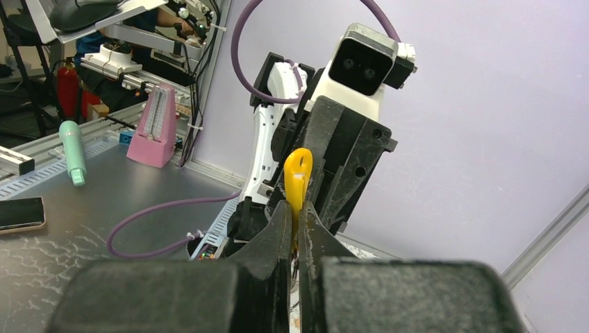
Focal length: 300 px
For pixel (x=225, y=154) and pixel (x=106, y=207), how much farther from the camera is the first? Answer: 25.7cm
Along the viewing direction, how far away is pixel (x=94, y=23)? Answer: 45.9cm
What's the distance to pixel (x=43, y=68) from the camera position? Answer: 201.9cm
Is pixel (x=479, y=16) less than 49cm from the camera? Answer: no
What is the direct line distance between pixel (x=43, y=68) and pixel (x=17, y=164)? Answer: 198.1cm
